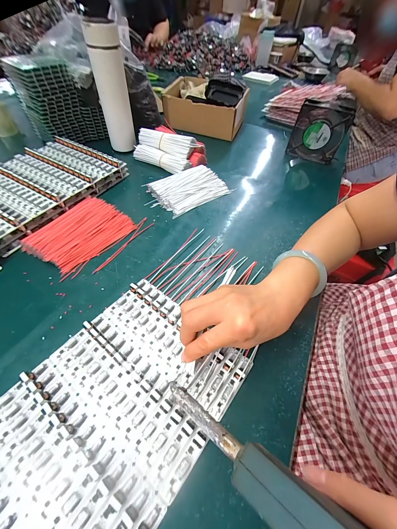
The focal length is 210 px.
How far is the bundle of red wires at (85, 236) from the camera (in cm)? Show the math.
Edge pixels: (22, 249), (136, 226)
Actual size ≈ 19.5 cm
Size in the image = √((136 - 22)² + (249 - 226)²) = 116 px
Depth = focal length × actual size / size in the image = 210 × 19.5 / 116 = 35.3 cm
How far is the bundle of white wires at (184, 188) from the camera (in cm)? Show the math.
Edge pixels: (157, 202), (217, 175)
Actual size ≈ 14.1 cm
Size in the image = √((217 - 157)² + (202 - 175)²) = 66 px
Depth = focal length × actual size / size in the image = 210 × 14.1 / 66 = 44.9 cm
